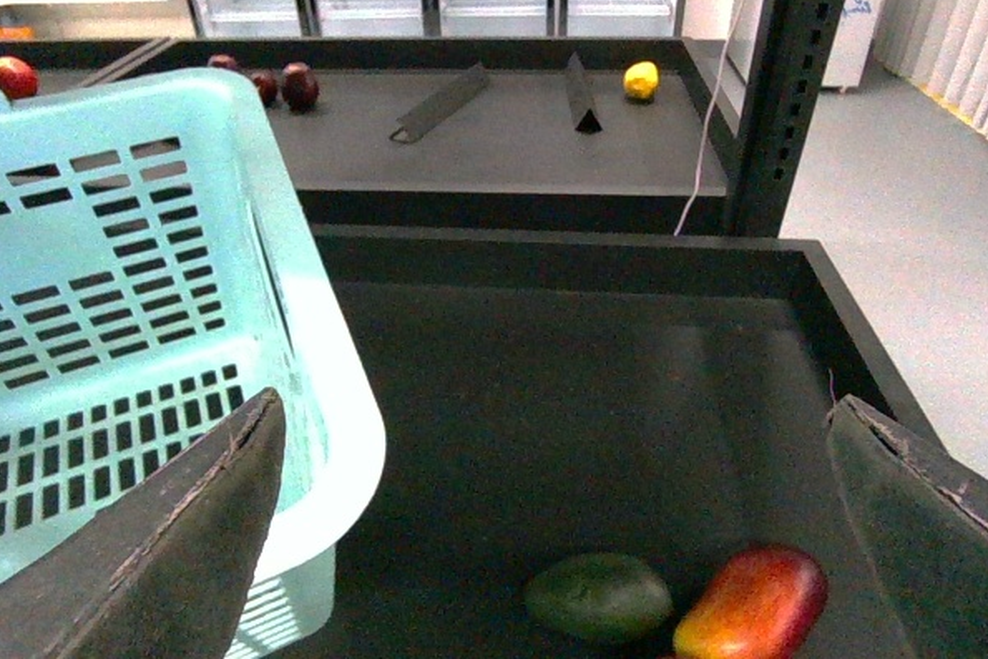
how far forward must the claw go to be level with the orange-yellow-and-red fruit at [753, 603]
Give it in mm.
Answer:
Around 187 mm.
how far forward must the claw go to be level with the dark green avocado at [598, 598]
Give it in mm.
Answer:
Around 198 mm.
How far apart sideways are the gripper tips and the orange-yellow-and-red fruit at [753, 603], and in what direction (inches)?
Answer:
Right by 6.1 in.
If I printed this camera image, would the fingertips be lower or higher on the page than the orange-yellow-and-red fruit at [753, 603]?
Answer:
Higher.
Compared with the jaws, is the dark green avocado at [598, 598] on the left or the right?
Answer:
Right.
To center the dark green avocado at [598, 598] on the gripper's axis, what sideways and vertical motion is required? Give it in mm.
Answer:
Right by 57 mm, down by 347 mm.
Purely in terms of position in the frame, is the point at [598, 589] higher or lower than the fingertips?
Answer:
Lower.
